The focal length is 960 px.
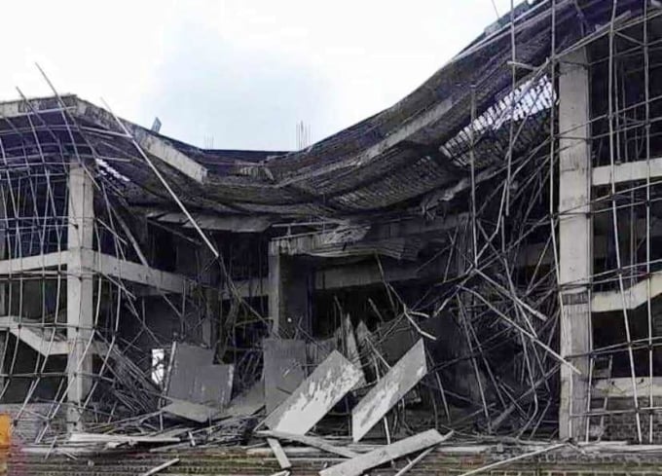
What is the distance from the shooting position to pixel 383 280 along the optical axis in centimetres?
1650

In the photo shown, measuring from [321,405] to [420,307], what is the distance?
3199 millimetres

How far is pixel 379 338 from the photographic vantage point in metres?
14.3

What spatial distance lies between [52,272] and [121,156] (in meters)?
2.29

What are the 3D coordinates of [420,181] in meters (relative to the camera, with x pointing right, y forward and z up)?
(1.32, 14.27, 0.84)

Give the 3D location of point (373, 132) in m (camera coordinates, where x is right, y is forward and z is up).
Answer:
(0.59, 13.47, 1.48)

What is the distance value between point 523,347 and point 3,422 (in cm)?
769

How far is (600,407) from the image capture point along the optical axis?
1149 centimetres

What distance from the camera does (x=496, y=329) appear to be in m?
13.7

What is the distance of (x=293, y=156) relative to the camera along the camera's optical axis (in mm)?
14469

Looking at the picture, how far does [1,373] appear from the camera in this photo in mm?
16312

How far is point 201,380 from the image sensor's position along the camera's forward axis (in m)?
15.3

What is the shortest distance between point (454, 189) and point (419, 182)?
0.55 m

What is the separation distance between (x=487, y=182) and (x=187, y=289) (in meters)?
6.82

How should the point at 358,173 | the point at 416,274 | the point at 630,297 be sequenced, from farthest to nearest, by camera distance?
1. the point at 416,274
2. the point at 358,173
3. the point at 630,297

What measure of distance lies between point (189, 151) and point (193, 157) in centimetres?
65

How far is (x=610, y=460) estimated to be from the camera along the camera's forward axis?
31.2 ft

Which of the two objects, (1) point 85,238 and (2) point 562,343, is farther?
(1) point 85,238

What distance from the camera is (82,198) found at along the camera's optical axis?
16.1 metres

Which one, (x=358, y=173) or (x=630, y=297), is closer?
(x=630, y=297)

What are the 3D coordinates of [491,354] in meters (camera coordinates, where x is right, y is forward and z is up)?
(2.29, 13.70, -1.67)

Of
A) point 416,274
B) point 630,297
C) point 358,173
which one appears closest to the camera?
point 630,297
